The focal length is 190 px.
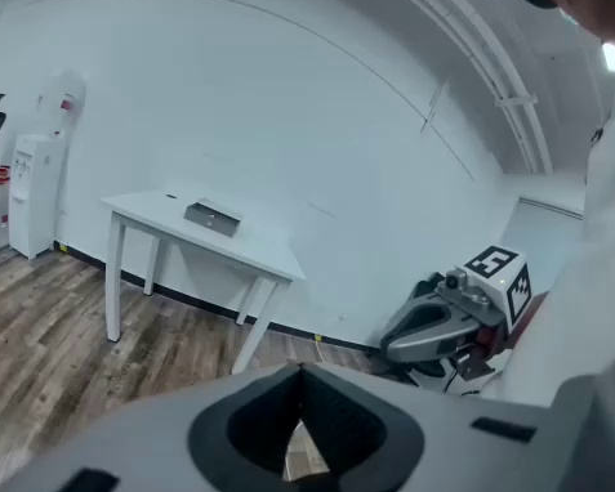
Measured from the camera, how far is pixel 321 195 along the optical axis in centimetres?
119.1

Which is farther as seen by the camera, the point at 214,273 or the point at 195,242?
the point at 214,273

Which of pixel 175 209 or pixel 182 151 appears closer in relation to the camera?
pixel 175 209

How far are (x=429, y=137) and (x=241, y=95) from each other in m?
1.301

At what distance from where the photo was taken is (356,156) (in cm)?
117.4

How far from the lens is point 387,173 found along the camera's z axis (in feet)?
4.129

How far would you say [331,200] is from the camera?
121.7 cm

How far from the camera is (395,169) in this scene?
126.5 cm

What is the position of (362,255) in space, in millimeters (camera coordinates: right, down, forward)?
(406, 66, 1399)

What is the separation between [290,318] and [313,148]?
118.1cm

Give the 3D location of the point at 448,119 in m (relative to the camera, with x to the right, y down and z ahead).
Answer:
(1.113, -1.042, 1.252)

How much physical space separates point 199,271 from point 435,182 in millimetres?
1838

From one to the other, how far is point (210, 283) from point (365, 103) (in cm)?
152.2

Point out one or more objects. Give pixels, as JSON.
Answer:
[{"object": "water dispenser", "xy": [40, 193]}, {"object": "flat grey box", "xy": [213, 217]}]

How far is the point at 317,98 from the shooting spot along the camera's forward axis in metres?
1.016

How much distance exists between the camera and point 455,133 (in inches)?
51.39

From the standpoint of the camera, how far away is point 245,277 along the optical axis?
1.229m

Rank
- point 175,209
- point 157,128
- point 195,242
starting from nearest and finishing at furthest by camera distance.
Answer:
point 195,242, point 175,209, point 157,128
